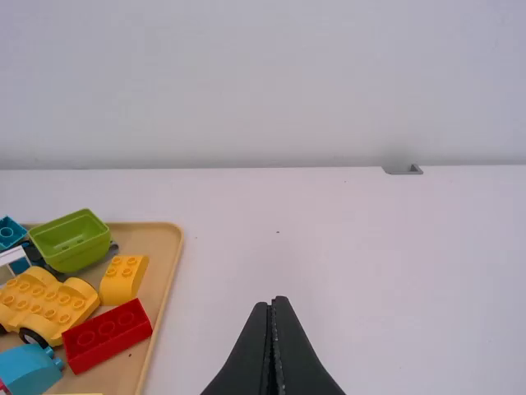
How wide is the long red block seen at [107, 333], for grasping purposes?
A) 7.2 cm
B) 3.7 cm
C) 1.9 cm
-> B) 3.7 cm
Report the depth value at the wooden-coloured tray.
A) 37.9 cm
B) 21.4 cm
-> A) 37.9 cm
Okay, the long red block seen at [107, 333] versus the yellow block seen at [120, 281]: which one's closer to the camera?
A) the yellow block
B) the long red block
-> B) the long red block
